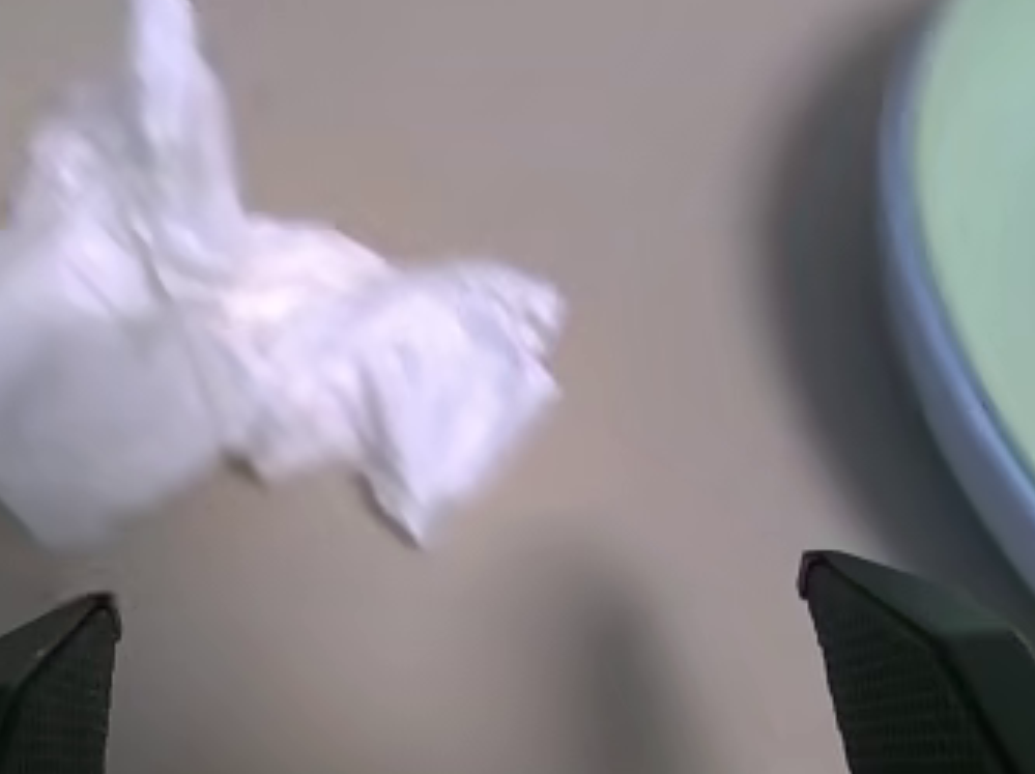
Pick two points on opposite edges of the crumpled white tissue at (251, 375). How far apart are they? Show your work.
Real size ≈ 7.0 cm
Edge pixels: (19, 194), (437, 521)
Size in pixels = √((437 - 19)² + (521 - 194)²) = 531 px
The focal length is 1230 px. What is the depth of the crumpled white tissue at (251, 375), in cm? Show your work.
Depth = focal length · real size / size in pixels = 1230 · 7.0 / 531 = 16.2 cm
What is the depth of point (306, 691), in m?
0.151
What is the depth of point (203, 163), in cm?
14.9
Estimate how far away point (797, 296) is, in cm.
19.4
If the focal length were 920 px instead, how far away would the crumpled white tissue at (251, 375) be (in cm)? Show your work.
Depth = focal length · real size / size in pixels = 920 · 7.0 / 531 = 12.1 cm
